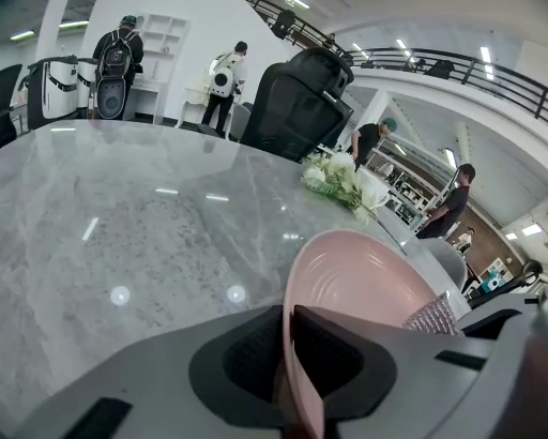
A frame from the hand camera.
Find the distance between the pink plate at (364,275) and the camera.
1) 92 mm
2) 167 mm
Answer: 2
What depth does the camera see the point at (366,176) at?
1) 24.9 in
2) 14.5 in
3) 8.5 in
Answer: 2
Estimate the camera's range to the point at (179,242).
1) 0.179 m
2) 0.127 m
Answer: 2
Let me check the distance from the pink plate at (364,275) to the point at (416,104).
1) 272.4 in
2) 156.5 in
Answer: 2
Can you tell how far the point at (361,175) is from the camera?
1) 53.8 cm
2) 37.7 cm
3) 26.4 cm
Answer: 2
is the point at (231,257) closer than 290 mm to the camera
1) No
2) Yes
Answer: 2
